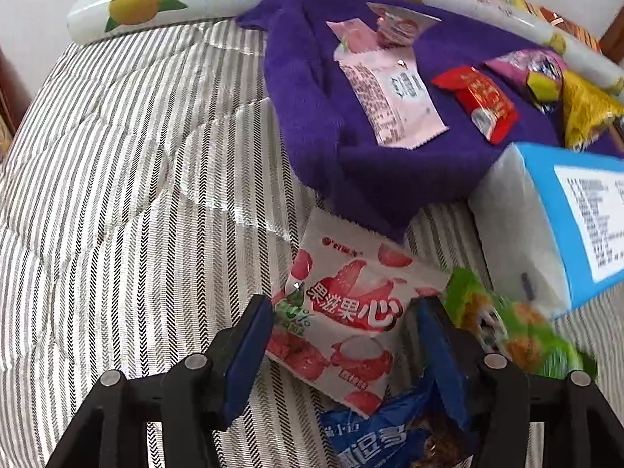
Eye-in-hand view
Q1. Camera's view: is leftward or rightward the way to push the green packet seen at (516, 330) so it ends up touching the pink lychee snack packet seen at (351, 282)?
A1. leftward

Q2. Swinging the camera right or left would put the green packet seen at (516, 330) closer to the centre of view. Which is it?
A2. right

